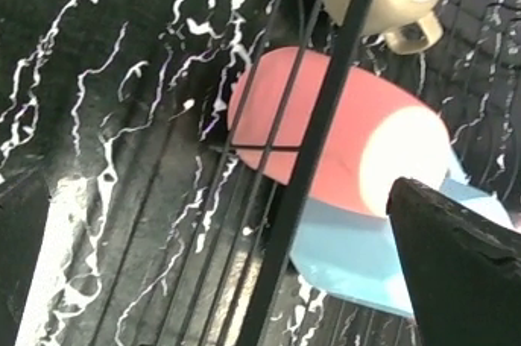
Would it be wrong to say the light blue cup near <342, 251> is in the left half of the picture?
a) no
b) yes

b) yes

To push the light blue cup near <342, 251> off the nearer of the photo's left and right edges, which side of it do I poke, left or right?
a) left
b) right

a) left

